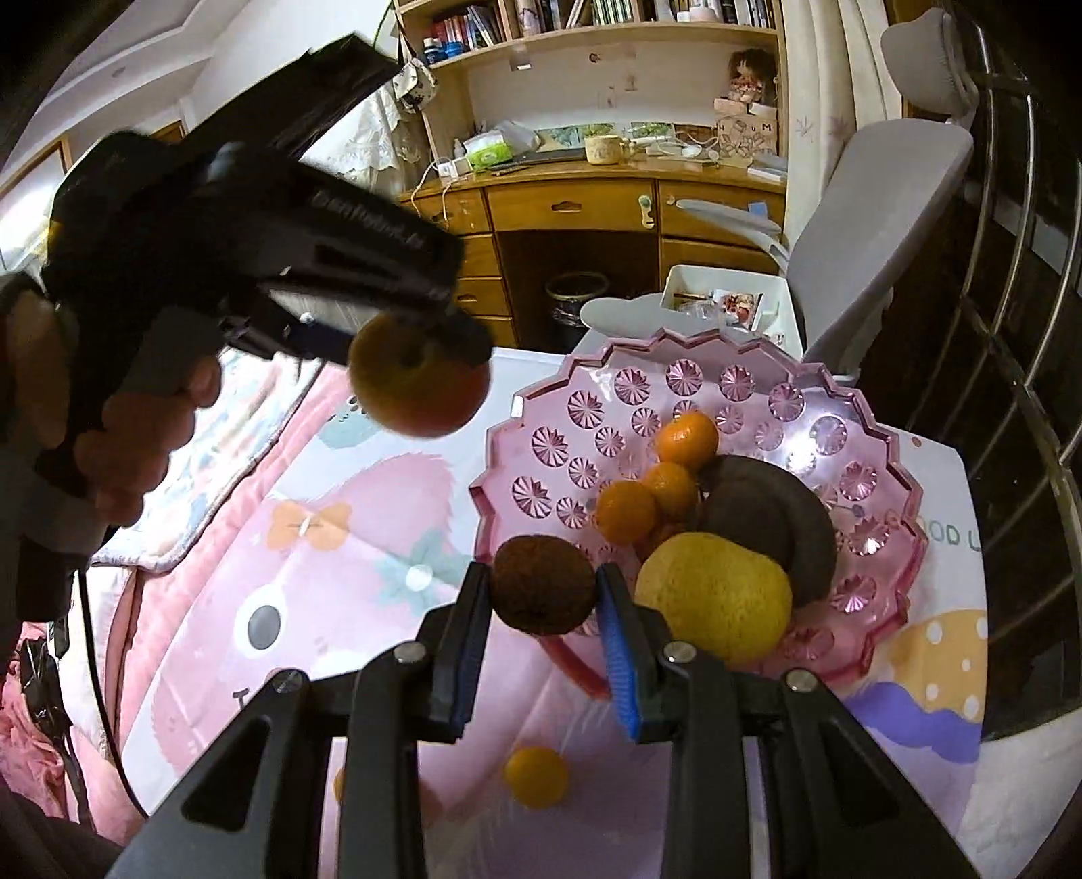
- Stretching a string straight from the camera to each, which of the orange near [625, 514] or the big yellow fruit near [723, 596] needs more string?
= the orange
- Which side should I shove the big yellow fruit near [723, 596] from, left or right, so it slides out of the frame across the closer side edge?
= left
